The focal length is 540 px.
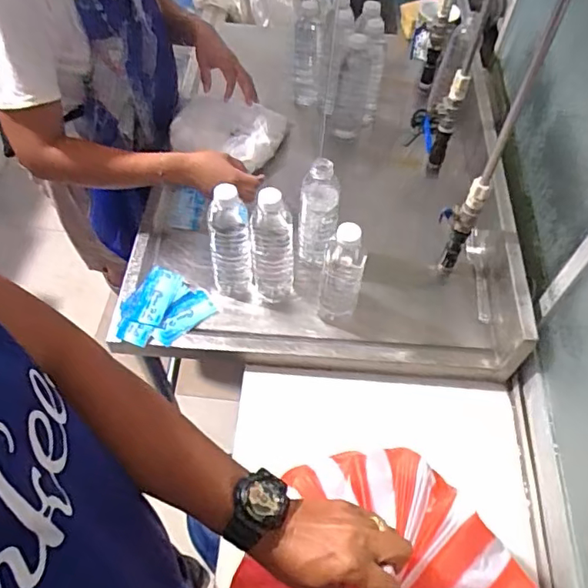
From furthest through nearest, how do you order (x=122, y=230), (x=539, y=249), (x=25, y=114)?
(x=122, y=230) → (x=539, y=249) → (x=25, y=114)

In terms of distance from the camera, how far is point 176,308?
33.50 inches

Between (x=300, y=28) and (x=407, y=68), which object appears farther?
(x=407, y=68)

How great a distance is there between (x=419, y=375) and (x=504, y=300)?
0.188 m

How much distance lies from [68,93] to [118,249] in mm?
376

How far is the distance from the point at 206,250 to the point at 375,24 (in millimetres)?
524

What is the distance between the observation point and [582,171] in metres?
0.801

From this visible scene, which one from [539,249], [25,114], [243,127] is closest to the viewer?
[25,114]

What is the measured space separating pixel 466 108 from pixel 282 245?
55.4 cm

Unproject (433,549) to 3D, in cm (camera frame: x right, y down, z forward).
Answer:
(13.2, 24.1, 51.3)

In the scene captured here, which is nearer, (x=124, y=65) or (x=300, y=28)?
(x=124, y=65)

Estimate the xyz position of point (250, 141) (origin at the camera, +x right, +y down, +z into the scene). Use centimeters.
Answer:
(-8.1, -28.5, 101.4)

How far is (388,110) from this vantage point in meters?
1.289

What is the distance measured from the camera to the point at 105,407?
456 mm

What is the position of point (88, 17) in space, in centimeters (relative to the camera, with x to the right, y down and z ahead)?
(-31.5, -42.4, 83.1)

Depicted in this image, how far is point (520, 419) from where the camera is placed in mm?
818

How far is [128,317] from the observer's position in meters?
0.829

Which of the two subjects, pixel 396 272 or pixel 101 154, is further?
pixel 396 272

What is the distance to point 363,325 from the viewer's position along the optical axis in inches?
34.11

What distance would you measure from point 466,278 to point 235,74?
0.549 meters

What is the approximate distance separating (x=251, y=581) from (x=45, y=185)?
0.891m

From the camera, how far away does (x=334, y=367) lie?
0.843 m

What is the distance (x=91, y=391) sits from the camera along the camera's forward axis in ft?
1.485
